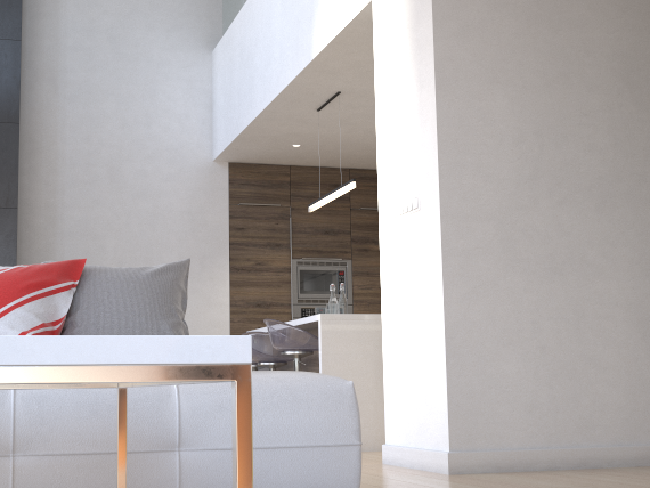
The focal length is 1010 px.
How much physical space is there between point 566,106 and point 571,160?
27 cm

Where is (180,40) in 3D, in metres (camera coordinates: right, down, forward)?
(-1.35, -1.91, 9.43)

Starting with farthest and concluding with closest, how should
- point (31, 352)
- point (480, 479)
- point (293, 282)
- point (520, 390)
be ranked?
1. point (293, 282)
2. point (520, 390)
3. point (480, 479)
4. point (31, 352)

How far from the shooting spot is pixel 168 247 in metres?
9.11

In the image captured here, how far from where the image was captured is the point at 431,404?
15.5 feet

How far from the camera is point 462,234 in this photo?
4699 millimetres

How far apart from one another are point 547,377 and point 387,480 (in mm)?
982

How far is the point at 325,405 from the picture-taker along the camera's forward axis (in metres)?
2.72

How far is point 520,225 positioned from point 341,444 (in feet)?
7.71

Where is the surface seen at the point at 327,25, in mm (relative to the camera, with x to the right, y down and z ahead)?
(16, -1354, 6278)

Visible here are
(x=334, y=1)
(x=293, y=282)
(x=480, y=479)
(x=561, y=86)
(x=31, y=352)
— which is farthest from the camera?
(x=293, y=282)

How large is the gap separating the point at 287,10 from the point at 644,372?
364 cm

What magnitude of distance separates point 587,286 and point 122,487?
3.22m

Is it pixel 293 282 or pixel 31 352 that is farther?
pixel 293 282

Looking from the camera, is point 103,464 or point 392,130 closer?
point 103,464

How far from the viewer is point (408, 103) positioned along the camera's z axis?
16.6ft

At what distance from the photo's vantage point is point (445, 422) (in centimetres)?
457

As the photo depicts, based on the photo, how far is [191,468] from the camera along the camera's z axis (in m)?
2.58

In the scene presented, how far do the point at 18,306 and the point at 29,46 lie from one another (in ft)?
21.0

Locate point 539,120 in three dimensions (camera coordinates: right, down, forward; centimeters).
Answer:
(103, -60, 492)

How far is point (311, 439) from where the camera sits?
2.69 metres

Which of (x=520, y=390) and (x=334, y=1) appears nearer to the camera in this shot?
(x=520, y=390)

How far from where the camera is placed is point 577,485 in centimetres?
395
